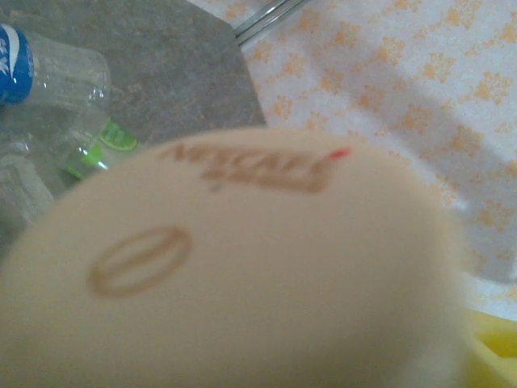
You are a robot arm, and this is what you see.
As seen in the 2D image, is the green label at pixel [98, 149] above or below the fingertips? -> Above
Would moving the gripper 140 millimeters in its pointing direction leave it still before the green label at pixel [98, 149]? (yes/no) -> Yes
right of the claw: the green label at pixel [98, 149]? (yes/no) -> No
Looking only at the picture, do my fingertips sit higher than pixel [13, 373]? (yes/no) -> Yes
